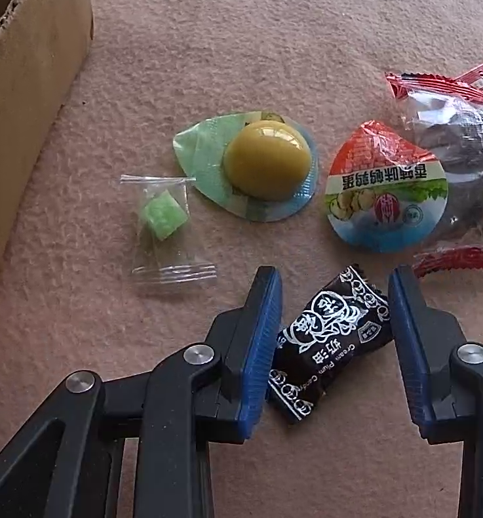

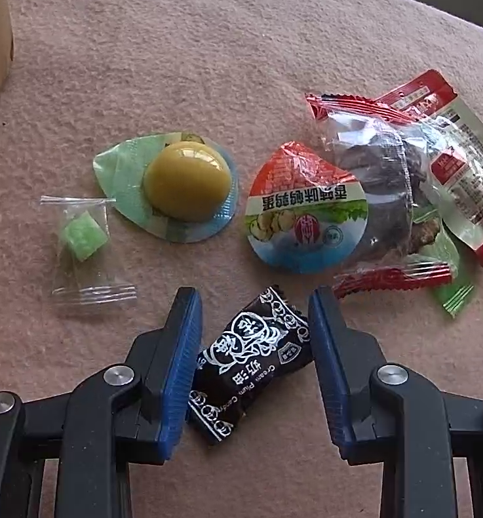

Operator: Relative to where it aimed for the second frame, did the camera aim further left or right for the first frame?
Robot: left
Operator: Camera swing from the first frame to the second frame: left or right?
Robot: right
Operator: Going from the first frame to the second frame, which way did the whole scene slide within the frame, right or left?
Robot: left
